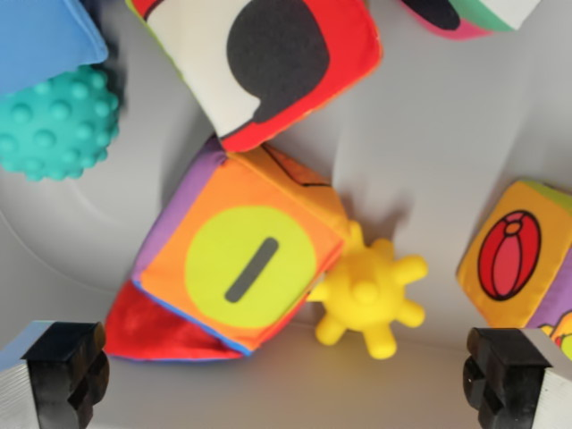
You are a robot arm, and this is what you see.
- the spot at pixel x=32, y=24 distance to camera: 17.5cm
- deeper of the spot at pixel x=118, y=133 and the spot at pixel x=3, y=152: The spot at pixel x=118, y=133
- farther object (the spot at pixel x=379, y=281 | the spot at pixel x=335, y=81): The spot at pixel x=379, y=281
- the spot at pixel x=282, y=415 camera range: 22.1cm
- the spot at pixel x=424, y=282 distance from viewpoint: 29.9cm
